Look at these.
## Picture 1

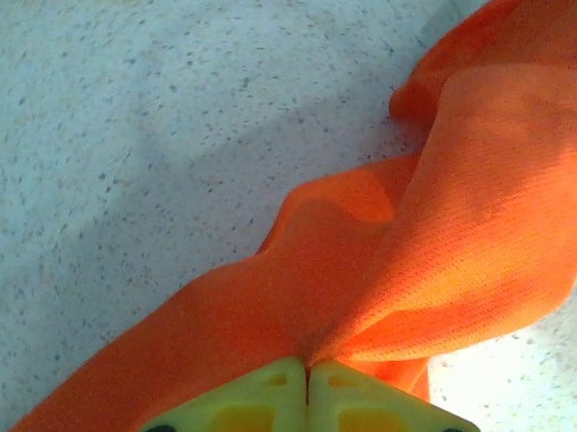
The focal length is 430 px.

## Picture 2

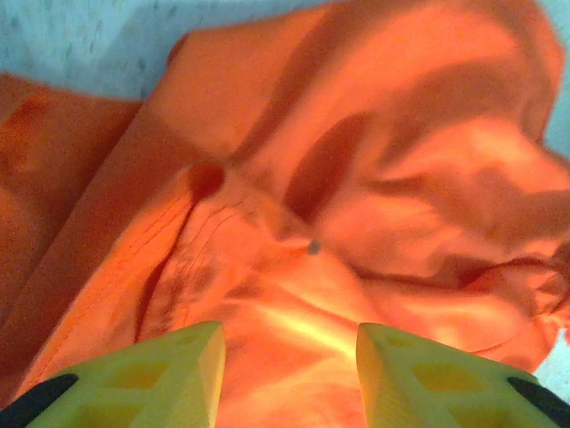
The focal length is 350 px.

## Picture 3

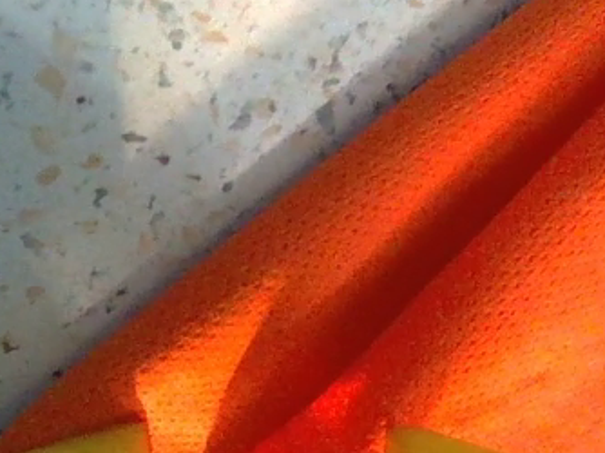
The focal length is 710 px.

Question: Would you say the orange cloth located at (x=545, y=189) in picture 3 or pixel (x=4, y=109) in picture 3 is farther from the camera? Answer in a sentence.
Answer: The orange cloth located at (x=545, y=189) in picture 3 sits farther back.

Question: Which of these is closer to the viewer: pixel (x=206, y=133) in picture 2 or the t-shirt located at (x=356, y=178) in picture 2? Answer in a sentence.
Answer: Pixel (x=206, y=133) in picture 2 is nearer the lens.

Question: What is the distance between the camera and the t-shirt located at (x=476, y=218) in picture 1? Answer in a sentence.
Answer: The depth is 132mm.

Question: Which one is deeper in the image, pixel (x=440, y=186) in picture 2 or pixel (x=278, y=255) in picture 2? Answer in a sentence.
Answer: I'd go with pixel (x=440, y=186) in picture 2.

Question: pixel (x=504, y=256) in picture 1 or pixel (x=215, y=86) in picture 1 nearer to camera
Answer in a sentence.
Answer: That's pixel (x=504, y=256) in picture 1.

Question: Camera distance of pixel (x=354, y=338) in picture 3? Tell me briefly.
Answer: 101mm or so.

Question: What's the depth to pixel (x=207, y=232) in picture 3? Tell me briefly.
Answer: Roughly 89mm from the viewpoint.

